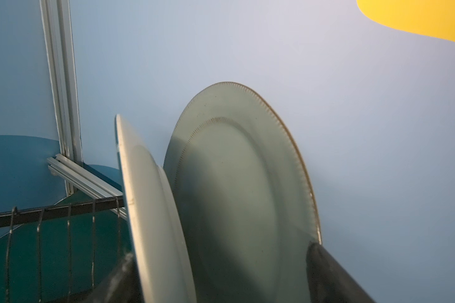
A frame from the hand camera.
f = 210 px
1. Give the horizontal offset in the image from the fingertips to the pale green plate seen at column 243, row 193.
right: 2 centimetres
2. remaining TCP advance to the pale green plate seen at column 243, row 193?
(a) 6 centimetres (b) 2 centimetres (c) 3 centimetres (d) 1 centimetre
(a) 6 centimetres
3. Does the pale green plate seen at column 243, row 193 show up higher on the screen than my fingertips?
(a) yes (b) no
(a) yes
